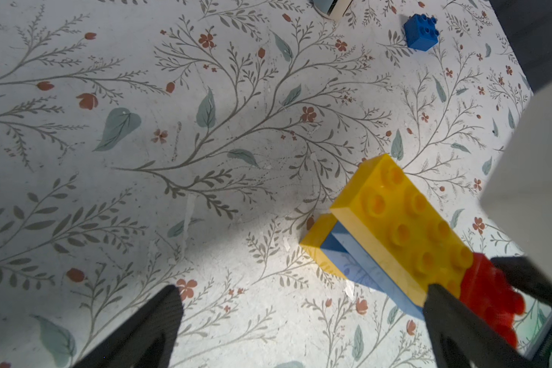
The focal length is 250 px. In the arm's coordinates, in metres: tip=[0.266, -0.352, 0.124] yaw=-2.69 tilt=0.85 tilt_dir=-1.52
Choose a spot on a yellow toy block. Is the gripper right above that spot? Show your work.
Yellow toy block: at (401, 221)
Going straight down, the gripper lands at: (243, 266)
Error right in the picture ≈ 0.046 m
Error up in the picture ≈ 0.026 m
Picture right, in the arm's axes = (cos(yaw), sin(yaw)) = (cos(-2.69), sin(-2.69)) = (-0.900, -0.436)
Picture up, in the arm's axes = (-sin(yaw), cos(yaw)) = (0.436, -0.900)
Move = error right × picture right + error up × picture up = 0.046 × (-0.900, -0.436) + 0.026 × (0.436, -0.900) = (-0.030, -0.043) m
Target = tip + move = (0.266, -0.352) + (-0.030, -0.043) = (0.236, -0.395) m
Distance to move = √((-0.030)² + (-0.043)²) = 0.052 m
Lined up (within 0.02 m)? 0.052 ≥ 0.02, so no
